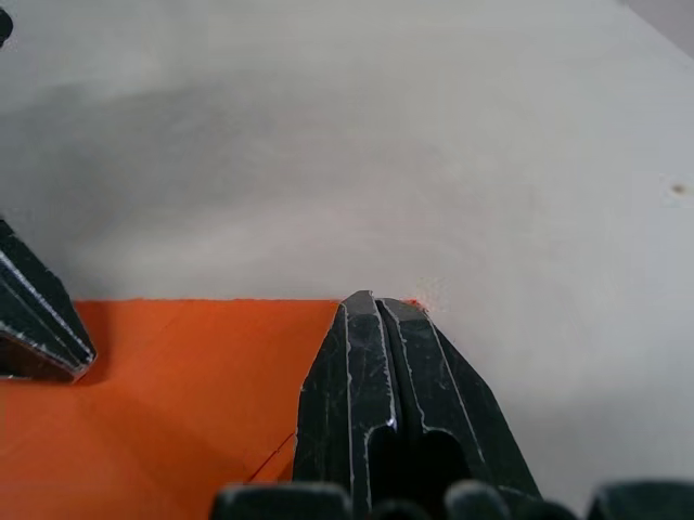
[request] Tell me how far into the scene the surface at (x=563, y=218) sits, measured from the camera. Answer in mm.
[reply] approx. 132 millimeters
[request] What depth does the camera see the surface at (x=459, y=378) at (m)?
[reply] approx. 0.067 meters
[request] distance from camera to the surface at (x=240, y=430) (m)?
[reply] approx. 0.088 meters
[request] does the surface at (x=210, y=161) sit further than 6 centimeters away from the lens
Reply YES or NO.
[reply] YES
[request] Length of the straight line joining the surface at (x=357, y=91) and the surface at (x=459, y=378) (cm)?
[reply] approx. 12.7 centimeters
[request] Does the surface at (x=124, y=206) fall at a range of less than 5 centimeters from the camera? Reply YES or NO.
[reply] NO
